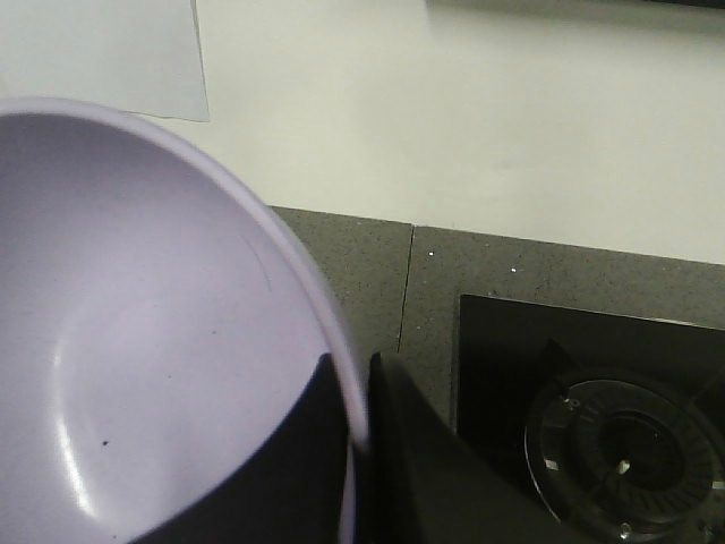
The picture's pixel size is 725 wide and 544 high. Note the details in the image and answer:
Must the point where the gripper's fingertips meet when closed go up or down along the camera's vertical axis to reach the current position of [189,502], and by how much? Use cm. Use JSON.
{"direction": "down", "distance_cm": 3.7}

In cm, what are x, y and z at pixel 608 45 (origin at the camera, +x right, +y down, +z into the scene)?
(22.4, -18.9, 51.4)

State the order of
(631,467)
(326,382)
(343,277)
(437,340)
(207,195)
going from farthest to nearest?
(343,277), (437,340), (631,467), (207,195), (326,382)

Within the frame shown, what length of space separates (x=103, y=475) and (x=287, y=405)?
2.35 inches

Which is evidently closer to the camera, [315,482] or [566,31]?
[315,482]

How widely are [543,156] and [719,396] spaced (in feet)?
0.936

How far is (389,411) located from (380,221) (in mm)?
609

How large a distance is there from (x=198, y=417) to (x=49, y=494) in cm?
4.5

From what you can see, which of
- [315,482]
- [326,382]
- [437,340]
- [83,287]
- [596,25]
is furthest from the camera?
[437,340]

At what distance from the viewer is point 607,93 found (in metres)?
0.544

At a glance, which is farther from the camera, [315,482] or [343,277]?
[343,277]

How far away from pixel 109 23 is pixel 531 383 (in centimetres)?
54.0

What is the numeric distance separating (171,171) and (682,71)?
0.534m

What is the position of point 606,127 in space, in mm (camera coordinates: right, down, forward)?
(246, -127, 568)

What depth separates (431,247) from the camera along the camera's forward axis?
2.187ft

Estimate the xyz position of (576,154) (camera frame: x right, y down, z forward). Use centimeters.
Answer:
(22.6, -10.5, 59.5)

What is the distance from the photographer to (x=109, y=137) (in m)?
0.128

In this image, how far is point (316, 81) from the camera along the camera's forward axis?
22.81 inches

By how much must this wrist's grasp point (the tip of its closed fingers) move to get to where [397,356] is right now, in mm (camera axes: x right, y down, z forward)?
(35, 72, 435)

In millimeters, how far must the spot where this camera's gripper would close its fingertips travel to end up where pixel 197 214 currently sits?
63

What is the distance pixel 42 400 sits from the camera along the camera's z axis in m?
0.162

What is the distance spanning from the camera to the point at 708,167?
22.91 inches

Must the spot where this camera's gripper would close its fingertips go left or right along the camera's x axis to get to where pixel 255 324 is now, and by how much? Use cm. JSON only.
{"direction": "left", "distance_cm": 2.8}

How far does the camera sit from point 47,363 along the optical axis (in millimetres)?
163

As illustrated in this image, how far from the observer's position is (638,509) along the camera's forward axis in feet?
1.394

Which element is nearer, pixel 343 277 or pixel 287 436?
pixel 287 436

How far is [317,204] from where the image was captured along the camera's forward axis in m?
0.698
